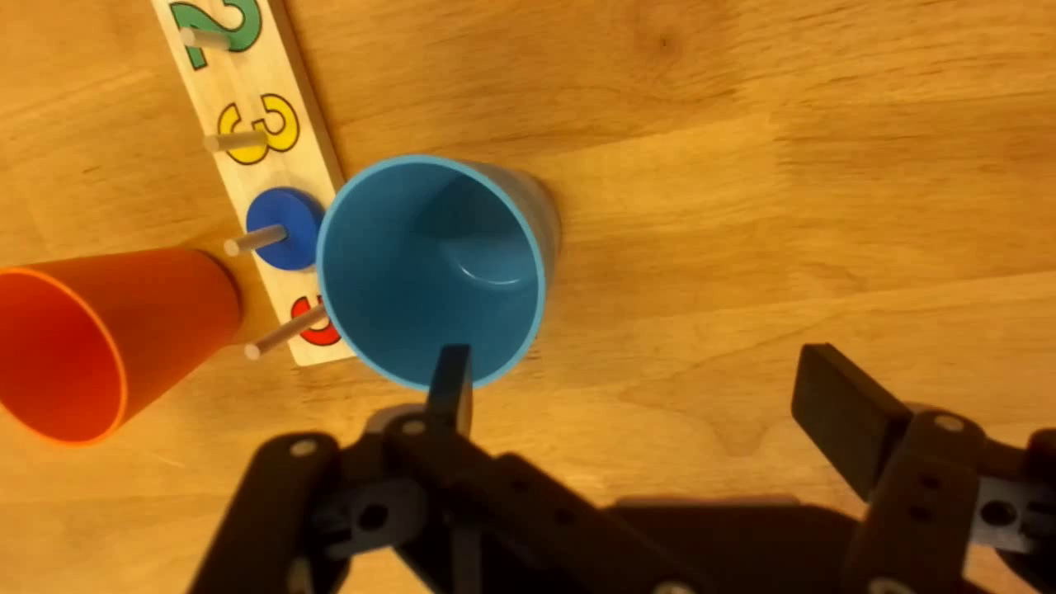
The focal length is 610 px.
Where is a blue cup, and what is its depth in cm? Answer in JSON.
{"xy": [395, 263], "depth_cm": 24.0}
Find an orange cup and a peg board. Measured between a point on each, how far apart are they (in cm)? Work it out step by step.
Orange cup: pixel (177, 313), depth ≈ 26.8 cm
Peg board: pixel (244, 156), depth ≈ 27.5 cm
Difference in the image plane ≈ 7.6 cm
Depth difference = 27.5 - 26.8 = 0.7 cm
Distance = √(difference in the image plane² + depth difference²) = √(7.6² + 0.7²) = 7.6 cm
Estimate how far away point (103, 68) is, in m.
0.292
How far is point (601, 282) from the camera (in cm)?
26.8
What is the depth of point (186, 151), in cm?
29.6
